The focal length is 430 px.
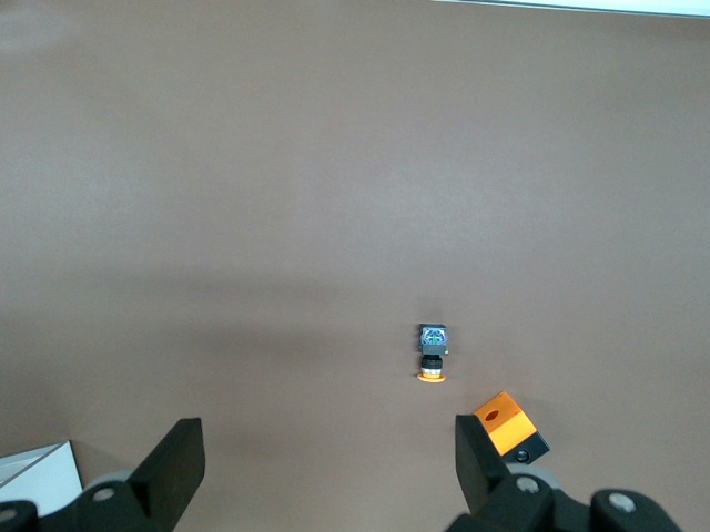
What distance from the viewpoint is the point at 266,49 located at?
584 millimetres

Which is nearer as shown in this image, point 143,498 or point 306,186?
point 143,498

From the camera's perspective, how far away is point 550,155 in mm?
587

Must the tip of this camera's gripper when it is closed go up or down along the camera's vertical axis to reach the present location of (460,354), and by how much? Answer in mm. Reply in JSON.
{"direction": "down", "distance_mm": 64}

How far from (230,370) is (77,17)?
1.758ft

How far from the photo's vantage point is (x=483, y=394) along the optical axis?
61.6cm

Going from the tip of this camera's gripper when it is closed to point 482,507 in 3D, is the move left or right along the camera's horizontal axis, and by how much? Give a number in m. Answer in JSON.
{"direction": "right", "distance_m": 0.041}

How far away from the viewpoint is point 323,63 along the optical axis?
58.4 cm

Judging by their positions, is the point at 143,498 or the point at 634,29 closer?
the point at 143,498

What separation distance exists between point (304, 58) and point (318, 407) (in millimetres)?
492

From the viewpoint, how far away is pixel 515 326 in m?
0.607

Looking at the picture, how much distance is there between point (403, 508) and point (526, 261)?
40.6cm

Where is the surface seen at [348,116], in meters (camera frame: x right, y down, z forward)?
(-0.012, -0.207, 0.589)

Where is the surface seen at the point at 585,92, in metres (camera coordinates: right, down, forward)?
(0.310, -0.239, 0.579)

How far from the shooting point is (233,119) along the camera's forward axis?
23.34 inches

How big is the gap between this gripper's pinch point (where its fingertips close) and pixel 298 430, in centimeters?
50.2

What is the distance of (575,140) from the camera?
23.03 inches

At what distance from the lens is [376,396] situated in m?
0.620

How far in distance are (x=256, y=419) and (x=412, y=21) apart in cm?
60.1

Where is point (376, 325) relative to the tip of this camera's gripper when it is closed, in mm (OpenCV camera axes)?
(38, 22, 448)

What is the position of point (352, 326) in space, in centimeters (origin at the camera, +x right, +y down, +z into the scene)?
(-0.8, 8.4, 61.3)

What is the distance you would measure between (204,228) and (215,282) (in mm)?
77

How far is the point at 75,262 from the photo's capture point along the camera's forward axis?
614 millimetres

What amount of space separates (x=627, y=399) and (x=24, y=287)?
88.6 cm
